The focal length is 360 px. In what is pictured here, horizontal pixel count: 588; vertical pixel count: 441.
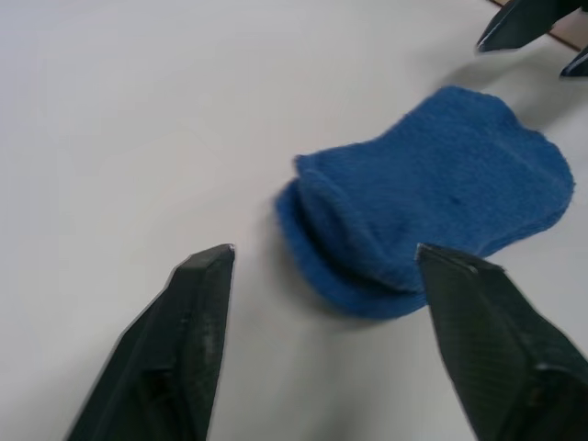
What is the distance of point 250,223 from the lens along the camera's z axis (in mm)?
154

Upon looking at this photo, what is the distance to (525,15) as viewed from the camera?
0.671 ft

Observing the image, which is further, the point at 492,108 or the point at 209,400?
the point at 492,108

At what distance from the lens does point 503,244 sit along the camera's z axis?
6.35 inches

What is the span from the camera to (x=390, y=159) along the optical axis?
6.16 inches

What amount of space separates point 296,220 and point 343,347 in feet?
0.161

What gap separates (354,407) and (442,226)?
0.234ft

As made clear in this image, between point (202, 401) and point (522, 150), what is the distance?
0.620ft

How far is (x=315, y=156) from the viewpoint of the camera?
0.137m

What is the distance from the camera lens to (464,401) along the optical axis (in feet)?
0.240

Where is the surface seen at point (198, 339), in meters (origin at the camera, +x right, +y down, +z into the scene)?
(-0.017, 0.022, 0.066)

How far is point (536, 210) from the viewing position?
0.519 feet

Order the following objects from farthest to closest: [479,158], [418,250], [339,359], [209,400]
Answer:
1. [479,158]
2. [339,359]
3. [418,250]
4. [209,400]

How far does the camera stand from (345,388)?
119mm

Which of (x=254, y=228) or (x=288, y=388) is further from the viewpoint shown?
(x=254, y=228)

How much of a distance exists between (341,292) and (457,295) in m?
0.057

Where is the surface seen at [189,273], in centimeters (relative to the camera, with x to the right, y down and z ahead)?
(-2.1, 1.1, 7.3)

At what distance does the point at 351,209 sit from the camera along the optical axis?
121 millimetres

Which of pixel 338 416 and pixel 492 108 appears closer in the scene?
pixel 338 416

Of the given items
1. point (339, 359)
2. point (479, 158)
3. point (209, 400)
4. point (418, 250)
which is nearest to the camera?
point (209, 400)

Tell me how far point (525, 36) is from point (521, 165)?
95 mm

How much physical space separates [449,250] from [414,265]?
0.030 metres

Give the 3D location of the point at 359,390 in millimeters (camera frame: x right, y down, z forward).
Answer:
(22, 57, 118)
